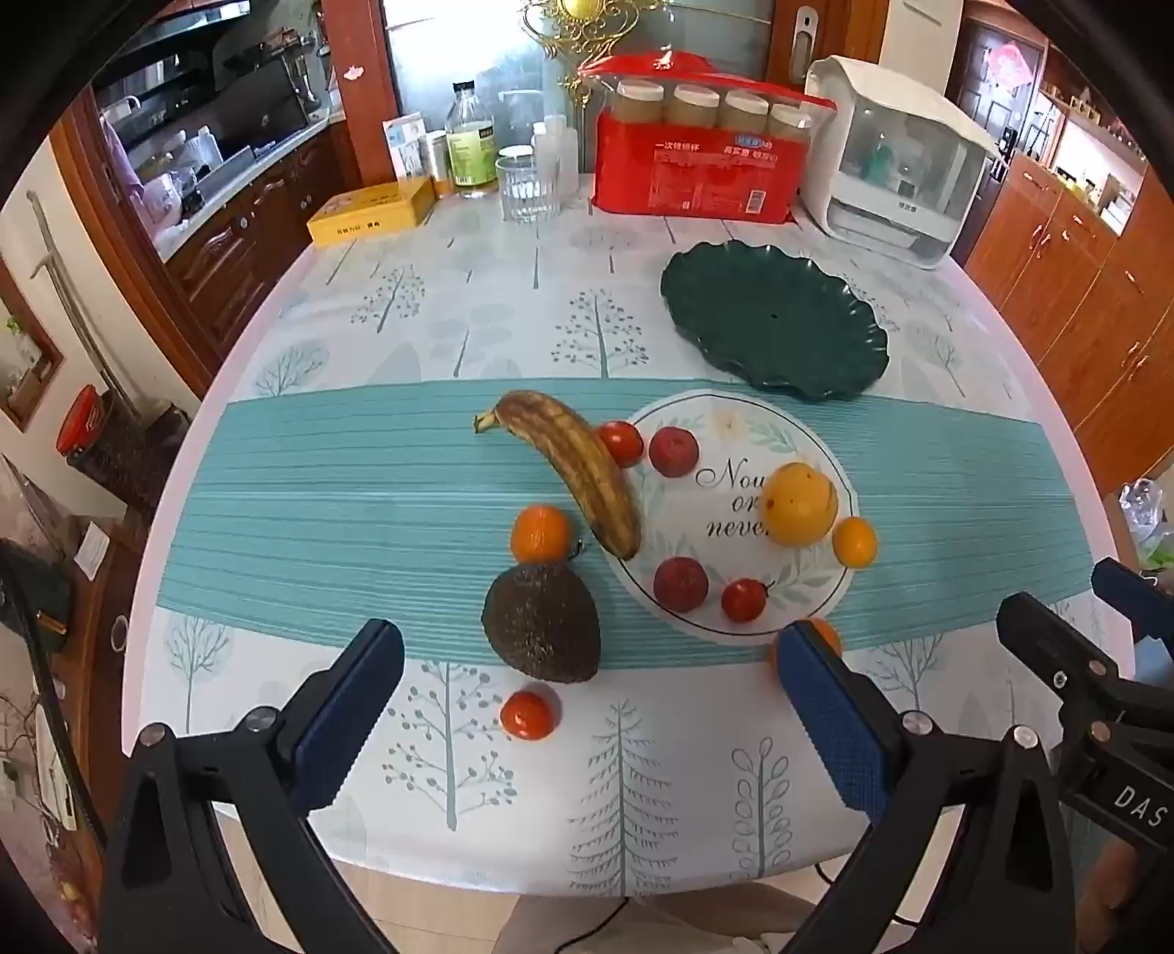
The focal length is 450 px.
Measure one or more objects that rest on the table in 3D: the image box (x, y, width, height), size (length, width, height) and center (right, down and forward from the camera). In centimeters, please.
avocado: [481, 562, 120, 121]; [5.8, 5.8, 5.9]; [-2.3, 8.3, 23.4] cm

